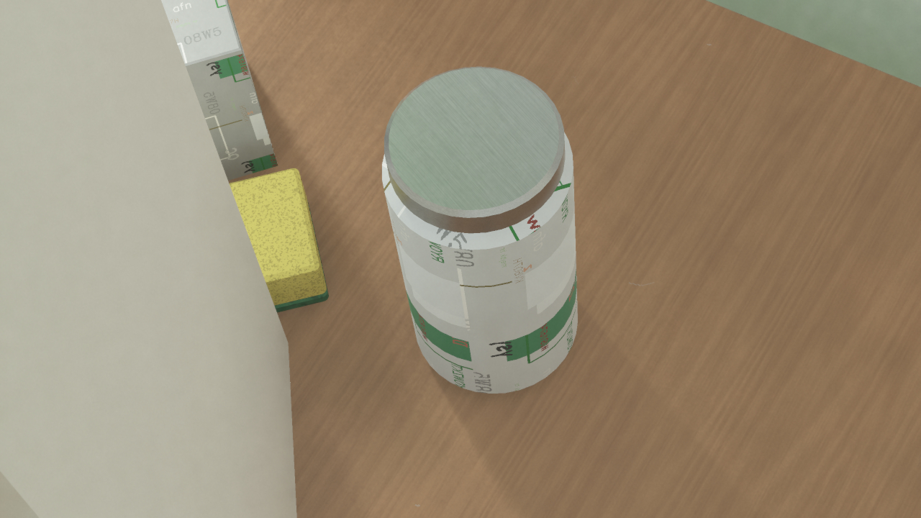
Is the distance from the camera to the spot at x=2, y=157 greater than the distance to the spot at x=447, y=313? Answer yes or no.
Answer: no
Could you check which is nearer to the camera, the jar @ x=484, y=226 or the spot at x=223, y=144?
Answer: the jar @ x=484, y=226
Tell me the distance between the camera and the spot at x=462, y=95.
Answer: 61.2 cm
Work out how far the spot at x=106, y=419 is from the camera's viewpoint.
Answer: 38.7 cm
